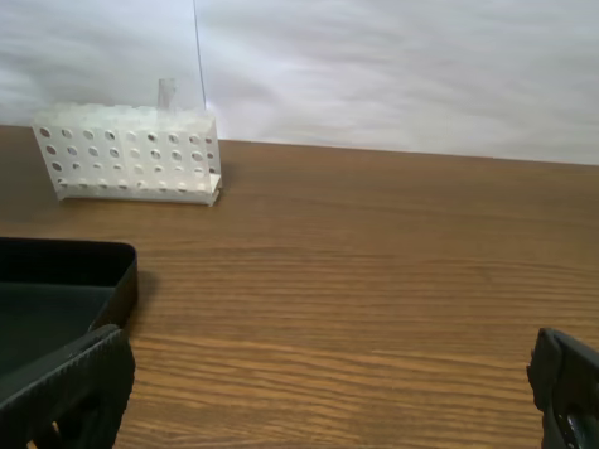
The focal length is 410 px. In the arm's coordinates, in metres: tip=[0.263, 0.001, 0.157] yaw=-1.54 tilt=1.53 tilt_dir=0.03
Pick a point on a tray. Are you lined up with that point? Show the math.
Tray: pixel (17, 312)
Going straight down, the gripper lands: below the picture
Offset right in the picture ~ -0.245 m
Offset up in the picture ~ 0.170 m
Picture right, in the arm's axes = (cos(yaw), sin(yaw)) = (cos(-1.54), sin(-1.54)) = (0.031, -1.000)
Picture up, in the arm's axes = (-sin(yaw), cos(yaw)) = (1.000, 0.031)
Move = offset right * picture right + offset up * picture up = -0.245 * (0.031, -1.000) + 0.170 * (1.000, 0.031) = (0.162, 0.250) m
New position = tip + move = (0.263, 0.001) + (0.162, 0.250) = (0.425, 0.251) m
Distance to move = sqrt(0.162**2 + 0.250**2) = 0.298 m
Lined up (within 0.02 m)? 0.298 >= 0.02, so no
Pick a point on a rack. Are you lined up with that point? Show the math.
Rack: pixel (131, 151)
Going straight down, the gripper lands: below the picture
Offset right in the picture ~ -0.215 m
Offset up in the picture ~ 0.348 m
Picture right, in the arm's axes = (cos(yaw), sin(yaw)) = (cos(-1.54), sin(-1.54)) = (0.031, -1.000)
Picture up, in the arm's axes = (-sin(yaw), cos(yaw)) = (1.000, 0.031)
Move = offset right * picture right + offset up * picture up = -0.215 * (0.031, -1.000) + 0.348 * (1.000, 0.031) = (0.341, 0.226) m
New position = tip + move = (0.263, 0.001) + (0.341, 0.226) = (0.604, 0.227) m
Distance to move = sqrt(0.341**2 + 0.226**2) = 0.409 m
Lined up (within 0.02 m)? 0.409 >= 0.02, so no
